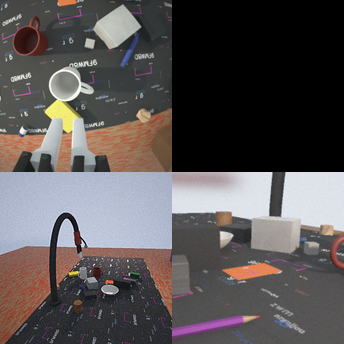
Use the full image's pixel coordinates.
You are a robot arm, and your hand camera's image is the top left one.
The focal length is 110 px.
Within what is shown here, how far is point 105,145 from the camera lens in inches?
53.38

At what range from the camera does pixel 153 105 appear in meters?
0.363

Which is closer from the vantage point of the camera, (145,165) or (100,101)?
(100,101)

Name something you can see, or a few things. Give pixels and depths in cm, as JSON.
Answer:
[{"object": "cylinder", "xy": [143, 115], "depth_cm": 33.6}, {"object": "battery", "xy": [23, 131], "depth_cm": 32.9}, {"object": "marker", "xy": [130, 51], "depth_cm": 29.7}, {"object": "mug", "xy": [67, 84], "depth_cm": 32.1}, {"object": "sponge", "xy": [63, 113], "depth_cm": 31.6}, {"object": "block", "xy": [89, 43], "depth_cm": 27.8}]

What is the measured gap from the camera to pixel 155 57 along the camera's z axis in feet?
1.053

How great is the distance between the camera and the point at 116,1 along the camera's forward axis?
0.888ft

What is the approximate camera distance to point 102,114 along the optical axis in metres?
0.356

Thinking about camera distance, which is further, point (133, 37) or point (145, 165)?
point (145, 165)

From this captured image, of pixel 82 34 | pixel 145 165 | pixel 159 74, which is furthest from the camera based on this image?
pixel 145 165

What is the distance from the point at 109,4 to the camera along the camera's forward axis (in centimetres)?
27.3

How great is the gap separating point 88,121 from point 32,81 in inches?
8.91

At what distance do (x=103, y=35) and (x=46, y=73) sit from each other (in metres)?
0.197

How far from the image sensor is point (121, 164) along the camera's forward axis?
150.3 cm

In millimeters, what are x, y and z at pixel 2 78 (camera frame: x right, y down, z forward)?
(-296, -29, 304)

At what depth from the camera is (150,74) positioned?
1.095 ft

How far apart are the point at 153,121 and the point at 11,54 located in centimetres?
171.1

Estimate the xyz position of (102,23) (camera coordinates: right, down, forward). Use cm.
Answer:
(4.1, -14.6, 22.4)

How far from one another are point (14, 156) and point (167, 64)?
2.339 metres
